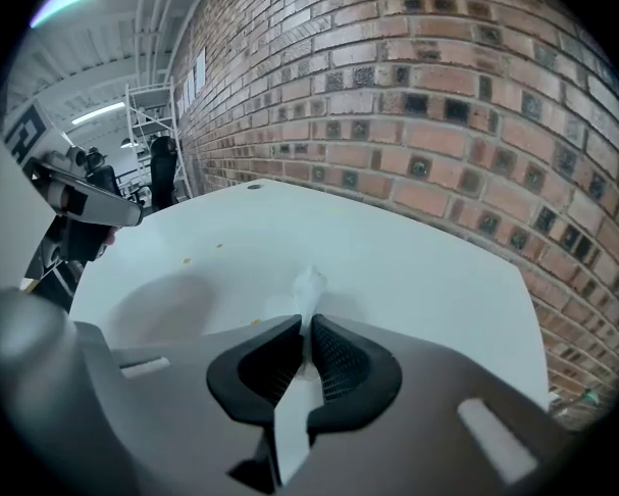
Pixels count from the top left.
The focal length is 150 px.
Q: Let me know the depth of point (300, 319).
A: 10.4 centimetres
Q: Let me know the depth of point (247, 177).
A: 66.4 centimetres
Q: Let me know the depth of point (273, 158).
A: 49.4 centimetres
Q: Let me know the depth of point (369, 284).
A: 16.4 centimetres
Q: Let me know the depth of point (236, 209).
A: 31.9 centimetres
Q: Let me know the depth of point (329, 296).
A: 15.2 centimetres
